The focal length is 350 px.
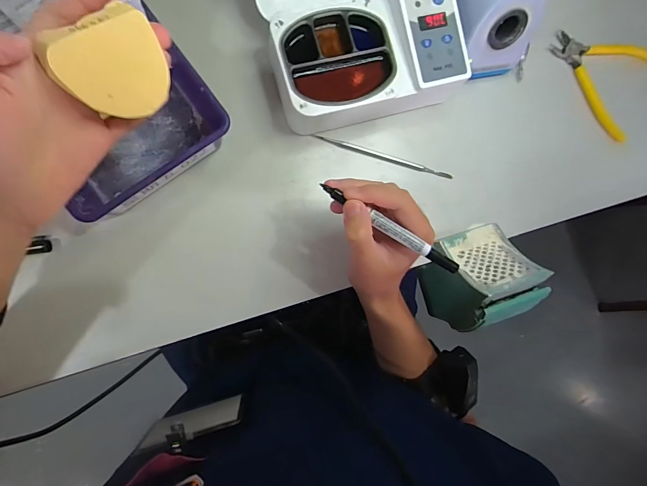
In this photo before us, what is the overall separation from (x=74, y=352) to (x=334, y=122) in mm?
353

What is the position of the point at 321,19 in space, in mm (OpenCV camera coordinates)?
(-3, -222, 351)

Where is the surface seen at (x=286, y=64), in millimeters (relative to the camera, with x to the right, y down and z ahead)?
(-36, -172, 338)

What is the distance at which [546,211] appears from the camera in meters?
0.94

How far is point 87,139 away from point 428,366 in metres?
0.39

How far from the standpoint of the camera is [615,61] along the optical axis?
61.6cm

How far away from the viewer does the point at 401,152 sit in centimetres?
41.5

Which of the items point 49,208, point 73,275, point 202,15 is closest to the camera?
point 49,208

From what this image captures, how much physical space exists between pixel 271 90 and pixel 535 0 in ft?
0.92

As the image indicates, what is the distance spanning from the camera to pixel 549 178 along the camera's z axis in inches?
33.69

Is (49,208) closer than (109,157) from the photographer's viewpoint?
Yes

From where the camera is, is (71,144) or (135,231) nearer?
(71,144)

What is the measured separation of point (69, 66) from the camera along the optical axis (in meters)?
0.21

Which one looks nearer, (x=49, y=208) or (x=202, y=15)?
(x=49, y=208)

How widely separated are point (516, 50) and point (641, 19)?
2.467 ft

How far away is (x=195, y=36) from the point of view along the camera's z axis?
38.0 cm

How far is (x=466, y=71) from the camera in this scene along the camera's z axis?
36.4 cm

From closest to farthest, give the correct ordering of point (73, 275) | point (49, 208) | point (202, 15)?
point (49, 208) < point (73, 275) < point (202, 15)

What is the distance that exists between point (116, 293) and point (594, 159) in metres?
0.80

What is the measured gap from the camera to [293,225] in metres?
0.38

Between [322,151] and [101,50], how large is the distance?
0.23 m

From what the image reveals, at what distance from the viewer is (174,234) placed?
0.37m

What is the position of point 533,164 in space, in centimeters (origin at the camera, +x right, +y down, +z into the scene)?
(49.2, -18.5, 83.9)
